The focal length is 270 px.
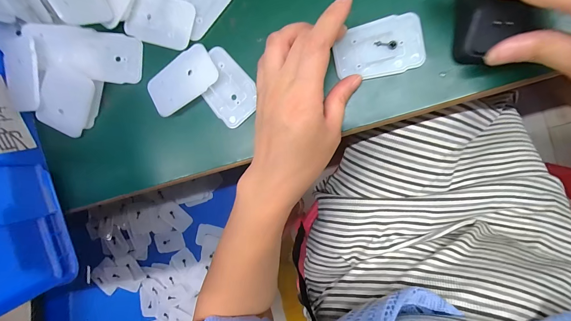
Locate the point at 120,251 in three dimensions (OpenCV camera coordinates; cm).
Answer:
(-36.9, 20.5, 59.6)

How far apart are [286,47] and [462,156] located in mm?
305

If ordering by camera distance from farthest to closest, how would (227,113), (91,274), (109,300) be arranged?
1. (109,300)
2. (91,274)
3. (227,113)

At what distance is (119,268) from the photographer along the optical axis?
596 millimetres

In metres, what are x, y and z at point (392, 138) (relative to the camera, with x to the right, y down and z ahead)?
(0.118, -0.024, 0.294)

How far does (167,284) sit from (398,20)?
64.2 cm

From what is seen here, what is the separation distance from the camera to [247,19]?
0.24 m

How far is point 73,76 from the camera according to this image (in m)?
0.25

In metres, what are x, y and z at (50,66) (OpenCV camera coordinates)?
(-0.222, -0.089, 0.251)

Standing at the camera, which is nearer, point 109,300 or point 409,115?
point 409,115

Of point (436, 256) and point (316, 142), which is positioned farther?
point (436, 256)

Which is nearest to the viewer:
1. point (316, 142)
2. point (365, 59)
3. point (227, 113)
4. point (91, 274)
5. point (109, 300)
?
point (316, 142)

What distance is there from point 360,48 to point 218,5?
134mm

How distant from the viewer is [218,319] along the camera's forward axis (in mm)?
252

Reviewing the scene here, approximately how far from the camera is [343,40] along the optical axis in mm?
222

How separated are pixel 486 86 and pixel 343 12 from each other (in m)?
0.13

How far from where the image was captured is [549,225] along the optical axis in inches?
13.23

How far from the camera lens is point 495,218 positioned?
0.35m

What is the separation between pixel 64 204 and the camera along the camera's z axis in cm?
28.6

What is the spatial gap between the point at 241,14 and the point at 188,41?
5.5 centimetres

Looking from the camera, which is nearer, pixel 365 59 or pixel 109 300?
pixel 365 59

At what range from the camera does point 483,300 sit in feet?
0.81

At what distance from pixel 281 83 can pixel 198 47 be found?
0.11 m
